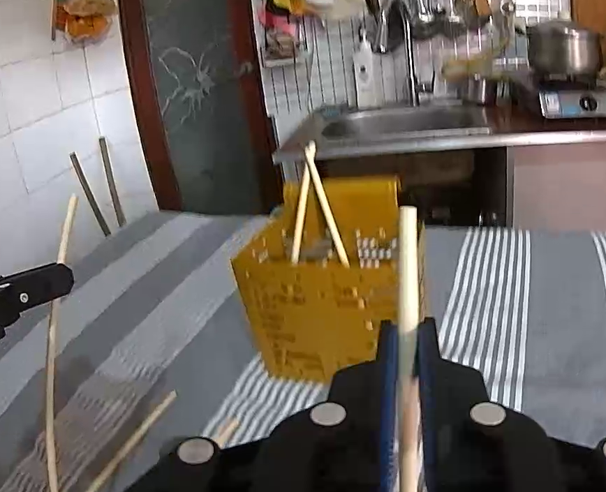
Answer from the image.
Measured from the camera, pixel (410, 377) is 10.4 centimetres away.
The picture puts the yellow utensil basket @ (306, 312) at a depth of 34.1 centimetres.
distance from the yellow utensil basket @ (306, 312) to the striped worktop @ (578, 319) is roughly 26.3 centimetres
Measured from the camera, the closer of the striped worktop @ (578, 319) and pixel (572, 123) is the striped worktop @ (578, 319).
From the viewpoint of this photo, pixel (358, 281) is 30.8 centimetres away.
